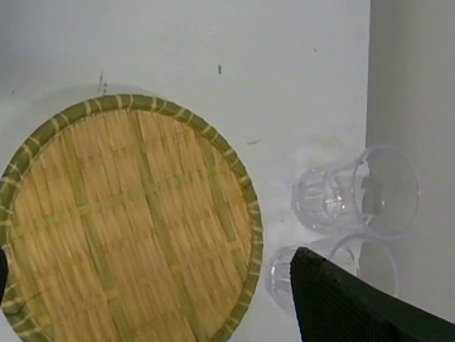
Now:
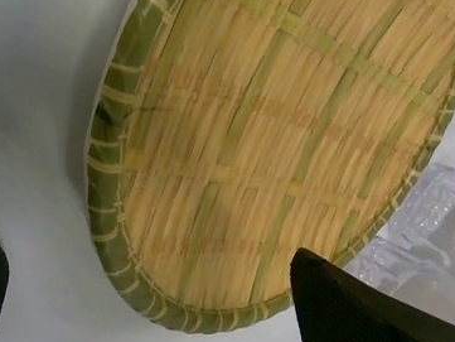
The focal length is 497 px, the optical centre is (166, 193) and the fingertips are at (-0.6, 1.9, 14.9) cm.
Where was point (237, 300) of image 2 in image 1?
out of view
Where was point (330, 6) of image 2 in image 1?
[101, 186]
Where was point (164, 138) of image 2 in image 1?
[57, 301]
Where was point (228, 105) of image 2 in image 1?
[84, 262]
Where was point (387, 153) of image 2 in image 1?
[224, 207]
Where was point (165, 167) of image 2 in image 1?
[70, 312]
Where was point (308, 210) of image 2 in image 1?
[198, 271]
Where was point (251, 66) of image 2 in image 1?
[81, 239]
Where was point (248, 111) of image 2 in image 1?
[101, 256]
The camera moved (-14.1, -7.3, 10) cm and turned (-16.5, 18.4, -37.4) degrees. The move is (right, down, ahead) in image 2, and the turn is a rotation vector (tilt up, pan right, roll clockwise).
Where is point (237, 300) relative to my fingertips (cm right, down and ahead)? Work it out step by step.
In image 1: out of view, so can't triangulate
Depth ≈ 20.2 cm
Right of the camera = (x - centre x) · depth / focal length = (237 - 166) · 20.2 / 497 = 2.9 cm
Down from the camera = (y - centre y) · depth / focal length = (300 - 193) · 20.2 / 497 = 4.3 cm
From the fingertips = (right, down, depth) - fingertips = (2.9, 4.3, 20.2) - (-0.6, 1.9, 14.9) = (3.5, 2.4, 5.3) cm
Between the fingers? no
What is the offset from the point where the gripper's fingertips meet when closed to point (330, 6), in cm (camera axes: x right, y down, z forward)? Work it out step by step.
In image 1: (101, 186)
Lens distortion: small
With the camera's turn undone = (101, 186) rotated by (16.5, -18.4, 37.4) degrees = (-1, -62)
Shift in x = -1 - 330 = -331 px
Pixels from centre = -1 - 166 = -167 px
Depth = (focal length · move right - pixels from centre · move ahead) / shift = (497 · (-14.1) - (-167) · 10) / (-331) = (-7007.7 - (-1670)) / (-331) = -5337.7 / (-331) = 16.1 cm
Right of the camera = (x - centre x) · depth / focal length = (330 - 166) · 16.1 / 497 = 5.3 cm
Down from the camera = (y - centre y) · depth / focal length = (6 - 193) · 16.1 / 497 = -6.1 cm
From the fingertips = (right, down, depth) - fingertips = (5.3, -6.1, 16.1) - (-0.6, 1.9, 14.9) = (5.9, -8.0, 1.2) cm
Between the fingers? no
